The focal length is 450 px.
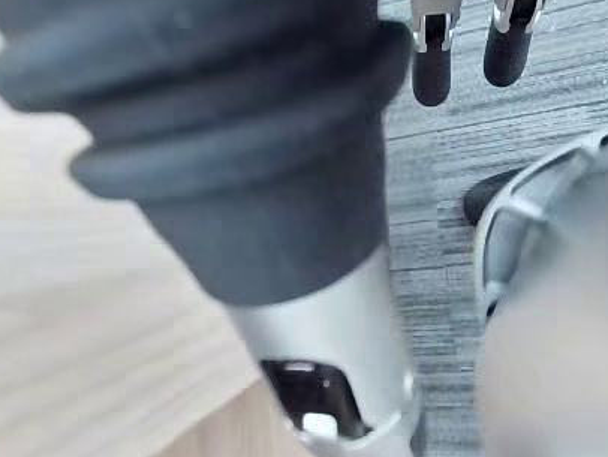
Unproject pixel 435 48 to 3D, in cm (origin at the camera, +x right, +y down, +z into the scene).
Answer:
(4.6, -6.4, 15.5)

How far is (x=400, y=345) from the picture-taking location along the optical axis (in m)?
0.068

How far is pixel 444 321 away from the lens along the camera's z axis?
586mm

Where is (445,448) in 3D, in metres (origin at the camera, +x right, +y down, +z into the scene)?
(0.188, 0.293, 0.596)

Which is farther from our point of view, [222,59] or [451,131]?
[451,131]

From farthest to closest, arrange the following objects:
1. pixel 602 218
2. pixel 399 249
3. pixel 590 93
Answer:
pixel 399 249 > pixel 590 93 > pixel 602 218

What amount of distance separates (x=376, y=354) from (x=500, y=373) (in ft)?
0.217

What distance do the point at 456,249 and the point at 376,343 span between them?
0.542 meters

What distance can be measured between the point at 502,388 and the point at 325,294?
0.078 meters

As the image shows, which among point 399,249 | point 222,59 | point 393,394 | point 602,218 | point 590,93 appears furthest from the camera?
point 399,249

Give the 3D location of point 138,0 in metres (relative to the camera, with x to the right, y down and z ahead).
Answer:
(-0.015, -0.020, 0.042)

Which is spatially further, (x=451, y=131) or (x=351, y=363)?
(x=451, y=131)

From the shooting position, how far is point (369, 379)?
65 millimetres

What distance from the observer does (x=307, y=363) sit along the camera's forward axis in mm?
62

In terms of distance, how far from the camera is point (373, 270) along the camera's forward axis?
0.062 m

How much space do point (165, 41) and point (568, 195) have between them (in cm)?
13.0

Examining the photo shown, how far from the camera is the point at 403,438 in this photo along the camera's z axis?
76 mm

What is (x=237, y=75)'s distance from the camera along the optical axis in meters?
0.047

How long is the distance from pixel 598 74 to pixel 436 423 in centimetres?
48.2

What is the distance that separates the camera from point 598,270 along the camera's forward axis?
0.101 metres

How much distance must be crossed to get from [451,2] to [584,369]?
0.111 meters

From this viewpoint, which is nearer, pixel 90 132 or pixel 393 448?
pixel 90 132

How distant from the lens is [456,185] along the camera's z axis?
1.858 ft
